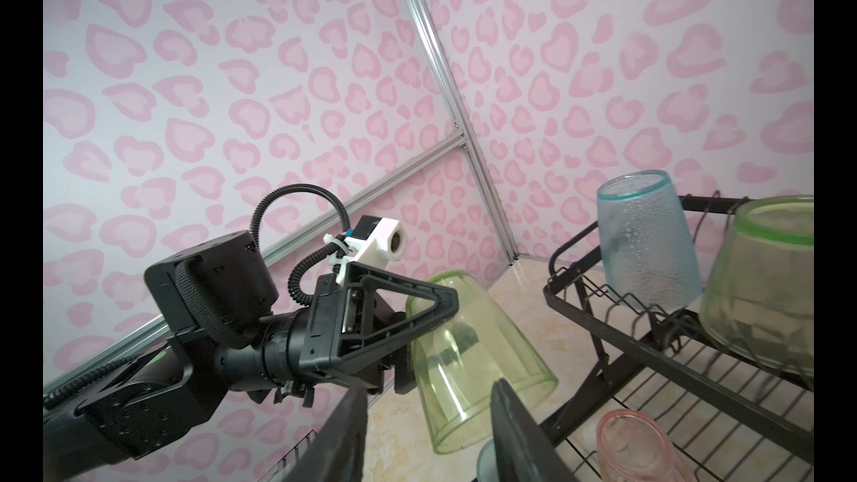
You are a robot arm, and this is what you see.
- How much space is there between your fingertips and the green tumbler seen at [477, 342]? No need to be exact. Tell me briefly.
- The distance from the fingertips to the green tumbler seen at [477, 342] is 8 centimetres.
